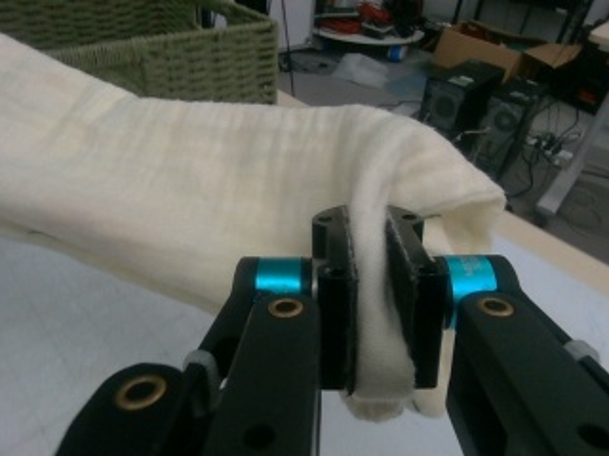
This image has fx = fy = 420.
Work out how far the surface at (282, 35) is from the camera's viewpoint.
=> The camera is 246 centimeters from the surface at (282, 35).
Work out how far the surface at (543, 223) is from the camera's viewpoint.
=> The camera is 153 centimeters from the surface at (543, 223).
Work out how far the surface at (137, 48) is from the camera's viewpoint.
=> The camera is 35 centimeters from the surface at (137, 48).
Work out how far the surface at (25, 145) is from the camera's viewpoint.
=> The camera is 14 centimeters from the surface at (25, 145).
